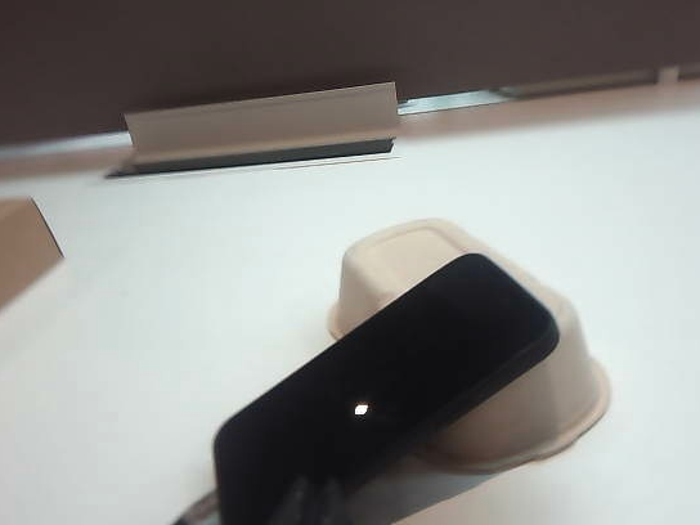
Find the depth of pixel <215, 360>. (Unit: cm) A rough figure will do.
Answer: I'd estimate 38 cm.
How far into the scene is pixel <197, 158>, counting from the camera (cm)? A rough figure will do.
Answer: Around 77 cm.
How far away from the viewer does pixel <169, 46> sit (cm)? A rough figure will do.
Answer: Somewhere near 78 cm.
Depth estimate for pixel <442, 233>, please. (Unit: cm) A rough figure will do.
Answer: Close to 37 cm.
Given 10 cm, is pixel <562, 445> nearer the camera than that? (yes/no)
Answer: No
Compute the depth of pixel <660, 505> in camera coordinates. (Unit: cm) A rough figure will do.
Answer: The camera is 24 cm from pixel <660, 505>.
